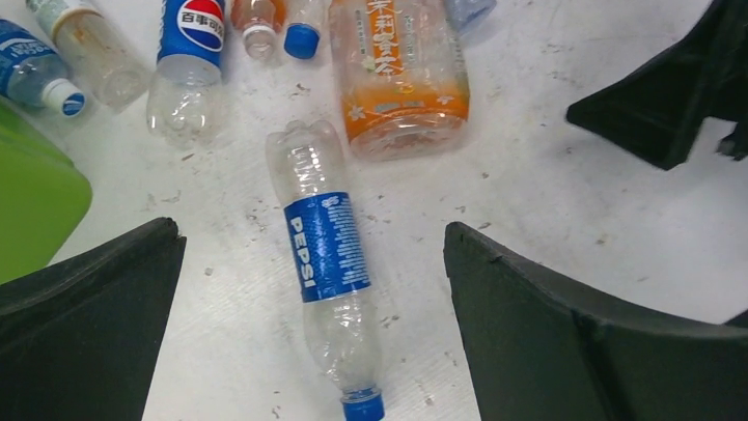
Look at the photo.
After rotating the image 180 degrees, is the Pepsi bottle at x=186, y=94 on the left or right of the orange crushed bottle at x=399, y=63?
right

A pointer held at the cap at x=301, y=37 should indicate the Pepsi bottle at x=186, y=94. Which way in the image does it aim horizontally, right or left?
left

